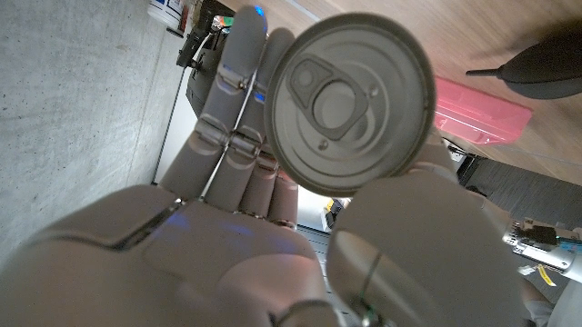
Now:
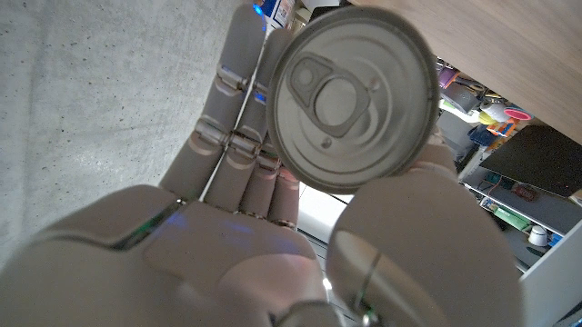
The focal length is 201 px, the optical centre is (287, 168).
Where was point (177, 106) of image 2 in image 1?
[74, 93]
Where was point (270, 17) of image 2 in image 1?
[164, 5]
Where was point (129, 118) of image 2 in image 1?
[14, 107]
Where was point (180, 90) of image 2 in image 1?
[74, 76]
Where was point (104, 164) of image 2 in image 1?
out of view
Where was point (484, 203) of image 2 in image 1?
hidden
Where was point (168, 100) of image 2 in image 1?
[61, 86]
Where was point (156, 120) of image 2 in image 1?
[50, 108]
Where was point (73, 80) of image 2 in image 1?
out of view
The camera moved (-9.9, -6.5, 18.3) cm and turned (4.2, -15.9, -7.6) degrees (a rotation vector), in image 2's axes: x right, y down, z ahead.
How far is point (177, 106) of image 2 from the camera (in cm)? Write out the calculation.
Match in image 1: (74, 93)
Lens distortion: small
Without the rotation = (74, 93) rotated by (-4.2, 15.9, 7.6) degrees = (178, 104)
Disparity in y = 104 - 106 = -2 px, too small to triangulate
Estimated depth ~ 78.8 cm
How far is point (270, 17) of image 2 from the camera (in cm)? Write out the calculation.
Match in image 1: (164, 5)
Lens distortion: small, but non-square pixels can throw off triangulation
Estimated depth ~ 69.1 cm
